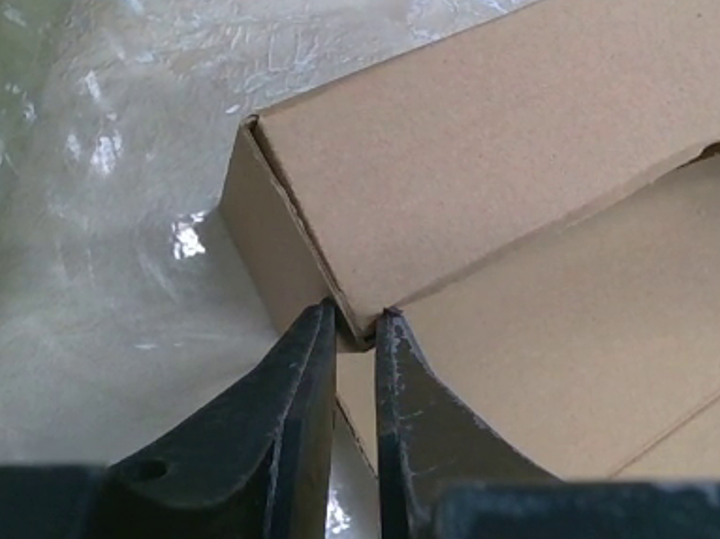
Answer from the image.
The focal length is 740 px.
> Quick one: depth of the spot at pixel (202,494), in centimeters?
6.5 cm from the camera.
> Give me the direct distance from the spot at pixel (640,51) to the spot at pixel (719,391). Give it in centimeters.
About 15.9 cm.
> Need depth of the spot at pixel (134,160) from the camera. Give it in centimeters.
That's 22.1 cm.
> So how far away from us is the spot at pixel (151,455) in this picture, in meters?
Its depth is about 0.080 m.
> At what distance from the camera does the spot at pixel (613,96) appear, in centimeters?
I'd estimate 15.2 cm.
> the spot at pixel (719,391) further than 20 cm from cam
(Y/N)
Y
